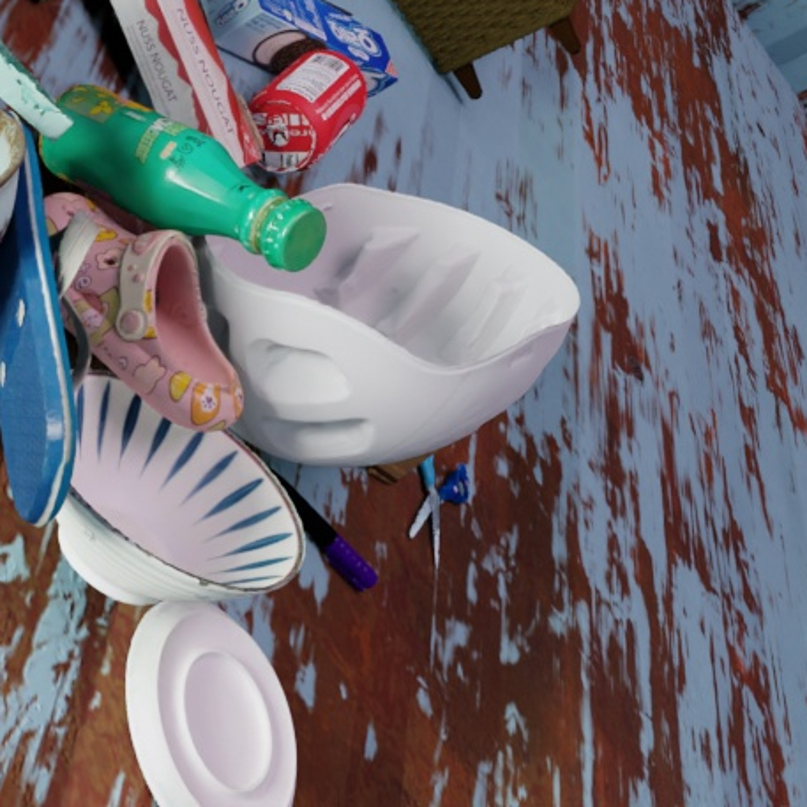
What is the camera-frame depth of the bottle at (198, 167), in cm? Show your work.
Opposite edges: (56, 104), (326, 228)
Physical span across the view: about 19.0 cm
Apparent span = sqrt((326 - 56)^2 + (228 - 104)^2) = 297 px
Focal length: about 1620 px
Depth = focal length * physical span / apparent span = 1620 * 19.0 / 297 = 103.6 cm
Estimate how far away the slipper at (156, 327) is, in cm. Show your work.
Opposite edges: (47, 195), (233, 423)
Physical span across the view: about 18.1 cm
Apparent span = sqrt((233 - 47)^2 + (423 - 195)^2) = 294 px
Depth = focal length * physical span / apparent span = 1620 * 18.1 / 294 = 99.7 cm
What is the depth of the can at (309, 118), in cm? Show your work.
Opposite edges: (357, 67), (262, 163)
Physical span across the view: about 11.3 cm
Apparent span = sqrt((357 - 262)^2 + (163 - 67)^2) = 135 px
Depth = focal length * physical span / apparent span = 1620 * 11.3 / 135 = 135.6 cm
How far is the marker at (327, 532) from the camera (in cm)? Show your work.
Opposite edges: (271, 472), (376, 584)
Physical span across the view: about 10.8 cm
Apparent span = sqrt((376 - 271)^2 + (584 - 472)^2) = 154 px
Depth = focal length * physical span / apparent span = 1620 * 10.8 / 154 = 113.6 cm
